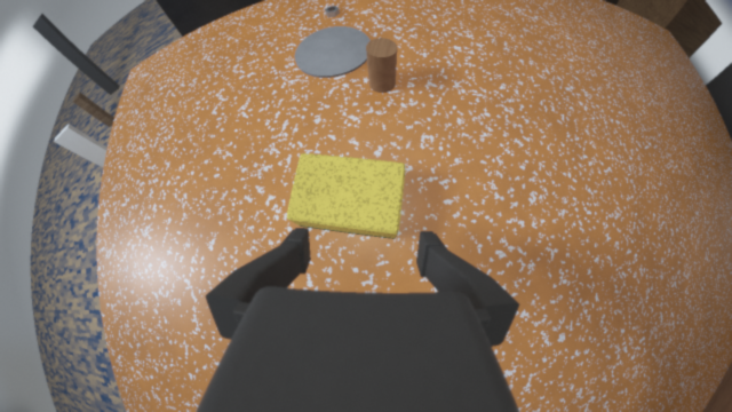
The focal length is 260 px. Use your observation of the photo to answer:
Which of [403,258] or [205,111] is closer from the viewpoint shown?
[403,258]

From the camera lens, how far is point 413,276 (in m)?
0.231

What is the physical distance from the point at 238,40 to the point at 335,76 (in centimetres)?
20.5

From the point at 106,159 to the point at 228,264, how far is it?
35.0 cm

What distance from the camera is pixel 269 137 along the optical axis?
276mm

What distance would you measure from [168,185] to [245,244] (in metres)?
0.148

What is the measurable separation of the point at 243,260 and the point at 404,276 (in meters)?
0.160

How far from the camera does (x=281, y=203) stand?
25.6cm

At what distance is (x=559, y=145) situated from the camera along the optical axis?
10.02 inches

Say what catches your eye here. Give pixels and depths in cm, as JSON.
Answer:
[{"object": "coaster", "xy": [332, 52], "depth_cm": 30.0}, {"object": "sponge", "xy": [348, 195], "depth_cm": 21.7}, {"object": "cylinder", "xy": [381, 64], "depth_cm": 23.7}, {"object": "nut", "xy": [332, 12], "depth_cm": 31.7}]

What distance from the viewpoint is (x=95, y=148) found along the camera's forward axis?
3.808ft

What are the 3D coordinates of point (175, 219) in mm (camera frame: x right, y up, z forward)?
(-230, -16, 260)

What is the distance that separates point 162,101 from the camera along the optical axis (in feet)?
1.029

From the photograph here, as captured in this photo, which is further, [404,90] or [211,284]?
[404,90]

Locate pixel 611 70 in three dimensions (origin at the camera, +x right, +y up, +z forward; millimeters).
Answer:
(453, 250, 287)

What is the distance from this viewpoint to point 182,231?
0.838 ft

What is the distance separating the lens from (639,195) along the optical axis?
9.06 inches
